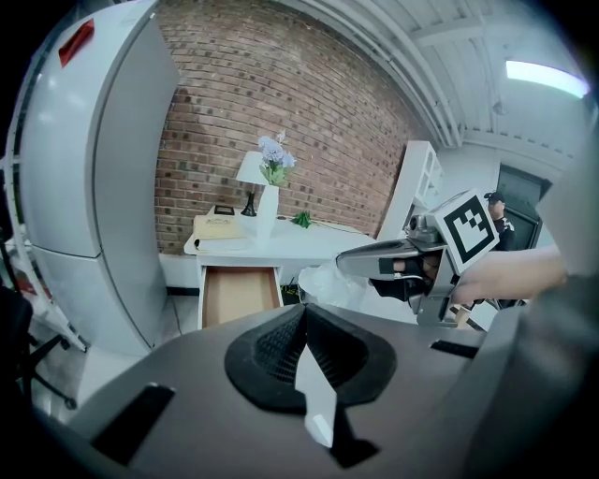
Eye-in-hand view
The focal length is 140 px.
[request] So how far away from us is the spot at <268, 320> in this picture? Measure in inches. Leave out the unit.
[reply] 3.1
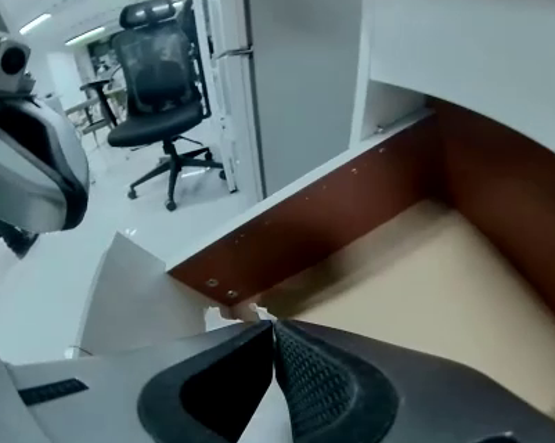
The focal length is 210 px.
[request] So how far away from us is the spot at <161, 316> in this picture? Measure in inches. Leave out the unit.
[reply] 5.8
